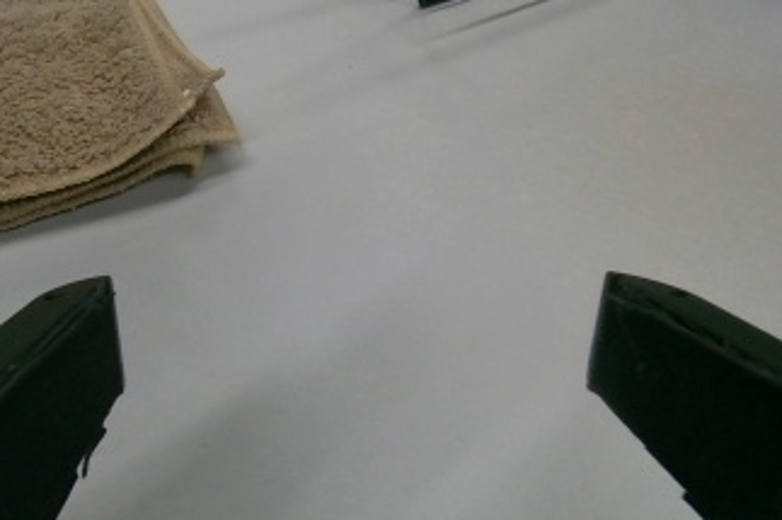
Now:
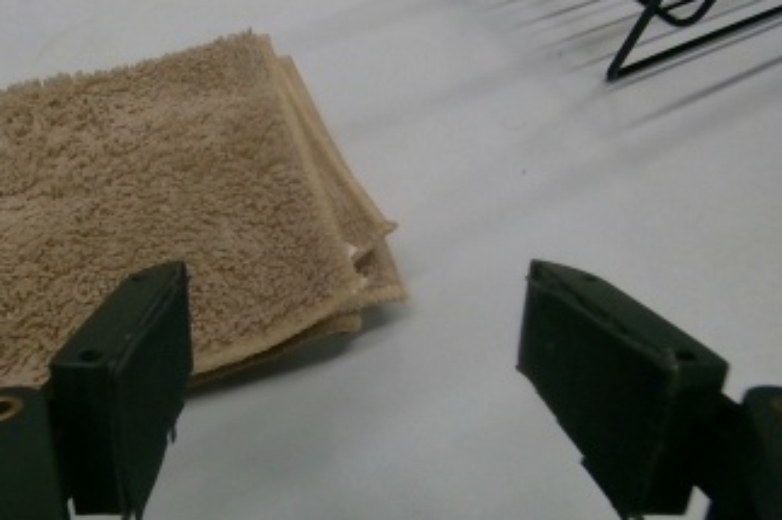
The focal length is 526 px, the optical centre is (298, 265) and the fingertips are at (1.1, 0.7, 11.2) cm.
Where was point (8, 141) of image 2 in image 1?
out of view
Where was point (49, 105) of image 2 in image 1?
out of view
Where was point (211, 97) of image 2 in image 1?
[64, 2]
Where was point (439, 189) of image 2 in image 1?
[276, 77]
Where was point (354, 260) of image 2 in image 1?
[188, 99]
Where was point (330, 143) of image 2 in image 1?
[174, 35]
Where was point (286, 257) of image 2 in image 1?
[130, 108]
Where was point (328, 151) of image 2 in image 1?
[171, 39]
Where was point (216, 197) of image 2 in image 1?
[67, 69]
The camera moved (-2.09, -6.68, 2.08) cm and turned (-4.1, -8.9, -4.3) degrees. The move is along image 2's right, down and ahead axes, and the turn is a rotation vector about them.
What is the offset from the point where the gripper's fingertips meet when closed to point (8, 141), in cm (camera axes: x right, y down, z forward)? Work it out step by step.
In image 1: out of view, so can't triangulate
Depth by eye ≈ 18.1 cm
Right of the camera = (x − centre x) × depth ÷ focal length = (8 − 298) × 18.1 ÷ 526 = -10.0 cm
Down from the camera = (y − centre y) × depth ÷ focal length = (141 − 265) × 18.1 ÷ 526 = -4.3 cm
From the fingertips = (right, down, depth) − fingertips = (-10.0, -4.3, 18.1) − (1.1, 0.7, 11.2) = (-11.1, -5.0, 6.9) cm
Between the fingers? no
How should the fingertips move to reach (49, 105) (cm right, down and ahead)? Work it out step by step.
In image 1: out of view, so can't triangulate
Depth by eye ≈ 19.1 cm
Right of the camera = (x − centre x) × depth ÷ focal length = (49 − 298) × 19.1 ÷ 526 = -9.0 cm
Down from the camera = (y − centre y) × depth ÷ focal length = (105 − 265) × 19.1 ÷ 526 = -5.8 cm
From the fingertips = (right, down, depth) − fingertips = (-9.0, -5.8, 19.1) − (1.1, 0.7, 11.2) = (-10.1, -6.5, 7.9) cm
Between the fingers? no
